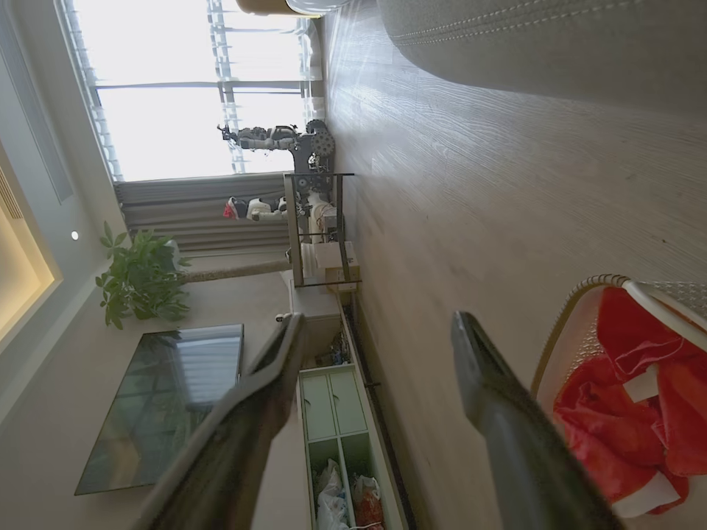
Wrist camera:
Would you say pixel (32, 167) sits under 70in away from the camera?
No.
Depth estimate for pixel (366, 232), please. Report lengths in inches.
84.5in.
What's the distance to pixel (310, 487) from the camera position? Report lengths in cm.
149.1cm.
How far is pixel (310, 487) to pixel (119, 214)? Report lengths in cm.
350.8cm.
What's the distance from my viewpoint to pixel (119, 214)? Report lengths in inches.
150.7in.
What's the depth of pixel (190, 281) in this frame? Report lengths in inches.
123.1in.
